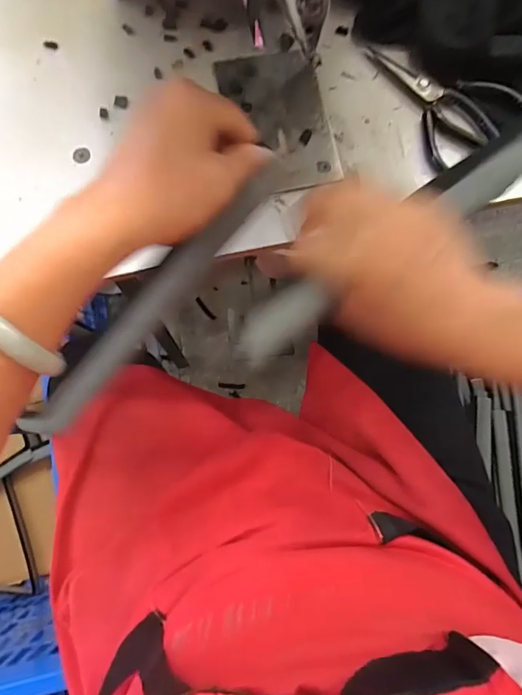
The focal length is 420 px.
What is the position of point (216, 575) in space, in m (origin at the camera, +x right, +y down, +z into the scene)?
(-0.036, 0.182, 0.337)

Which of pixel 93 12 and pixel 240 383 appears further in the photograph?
pixel 240 383

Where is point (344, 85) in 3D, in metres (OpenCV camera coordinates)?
(0.078, -0.245, 0.394)

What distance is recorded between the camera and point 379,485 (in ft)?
1.285

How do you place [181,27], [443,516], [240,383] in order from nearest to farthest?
[443,516]
[181,27]
[240,383]

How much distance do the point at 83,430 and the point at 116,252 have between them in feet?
0.959

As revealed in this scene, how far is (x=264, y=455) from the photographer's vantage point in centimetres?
44.4

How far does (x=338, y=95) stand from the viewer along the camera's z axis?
393mm

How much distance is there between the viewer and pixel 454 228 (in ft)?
0.831

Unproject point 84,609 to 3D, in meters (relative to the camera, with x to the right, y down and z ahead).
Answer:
(-0.171, 0.254, 0.409)

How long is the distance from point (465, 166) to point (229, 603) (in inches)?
13.72

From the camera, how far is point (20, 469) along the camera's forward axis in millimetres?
940

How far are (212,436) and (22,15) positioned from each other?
1.483 feet

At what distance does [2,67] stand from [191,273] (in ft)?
0.935

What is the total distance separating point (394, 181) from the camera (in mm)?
374

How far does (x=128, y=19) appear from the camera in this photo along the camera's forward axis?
1.321 feet

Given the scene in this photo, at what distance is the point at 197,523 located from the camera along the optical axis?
404mm

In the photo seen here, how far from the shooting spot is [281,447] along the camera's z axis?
446mm

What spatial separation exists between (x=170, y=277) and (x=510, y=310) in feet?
0.745

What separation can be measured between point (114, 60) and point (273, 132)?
16.7 cm

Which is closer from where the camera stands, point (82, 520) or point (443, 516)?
point (443, 516)

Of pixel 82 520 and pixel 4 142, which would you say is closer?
pixel 4 142

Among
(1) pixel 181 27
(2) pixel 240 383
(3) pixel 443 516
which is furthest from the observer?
(2) pixel 240 383
